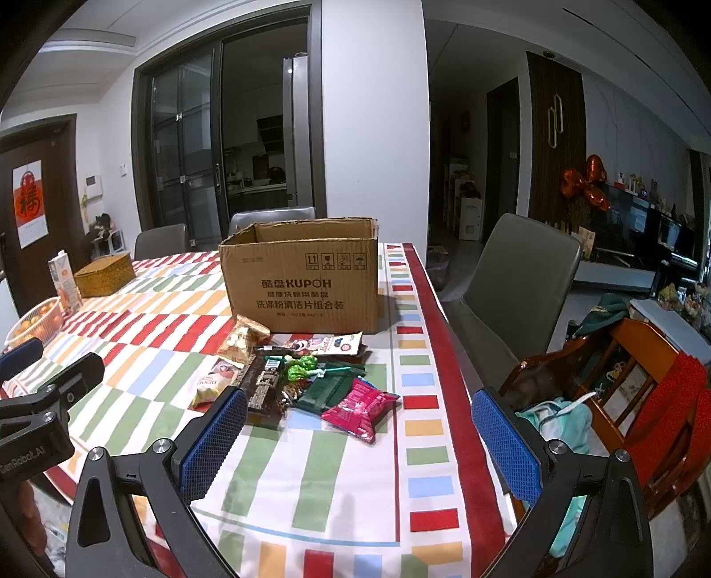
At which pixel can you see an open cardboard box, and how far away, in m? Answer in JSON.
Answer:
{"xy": [301, 280], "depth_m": 0.372}

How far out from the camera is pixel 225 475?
20.8 cm

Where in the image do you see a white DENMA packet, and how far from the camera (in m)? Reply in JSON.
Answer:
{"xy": [208, 386], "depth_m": 0.278}

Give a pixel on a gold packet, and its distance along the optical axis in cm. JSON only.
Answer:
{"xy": [241, 340], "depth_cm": 35.6}

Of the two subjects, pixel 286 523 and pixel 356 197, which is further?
pixel 356 197

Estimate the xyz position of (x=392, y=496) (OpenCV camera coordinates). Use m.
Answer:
(0.028, 0.166, 0.196)

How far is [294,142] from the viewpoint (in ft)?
5.004

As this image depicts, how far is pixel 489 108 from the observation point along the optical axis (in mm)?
2453

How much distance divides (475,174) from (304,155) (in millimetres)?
2804

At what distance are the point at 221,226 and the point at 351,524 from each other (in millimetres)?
1949

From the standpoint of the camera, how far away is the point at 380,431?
26.4 cm

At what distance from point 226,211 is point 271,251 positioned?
1626 mm

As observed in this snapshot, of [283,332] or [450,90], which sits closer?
[283,332]

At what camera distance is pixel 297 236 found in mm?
485

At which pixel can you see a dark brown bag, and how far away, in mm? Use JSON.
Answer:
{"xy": [262, 387], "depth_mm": 278}

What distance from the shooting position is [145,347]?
0.382 meters

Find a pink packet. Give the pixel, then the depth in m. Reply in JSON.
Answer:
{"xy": [360, 407], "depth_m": 0.259}

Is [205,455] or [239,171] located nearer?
[205,455]

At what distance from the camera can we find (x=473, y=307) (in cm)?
90.9

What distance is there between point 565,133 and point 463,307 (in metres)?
2.260

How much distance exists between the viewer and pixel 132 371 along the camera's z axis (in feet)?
1.071

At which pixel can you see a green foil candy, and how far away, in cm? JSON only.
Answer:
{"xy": [299, 371], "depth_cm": 31.6}

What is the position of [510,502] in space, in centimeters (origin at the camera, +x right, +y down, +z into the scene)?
(13.4, 17.4, 16.9)
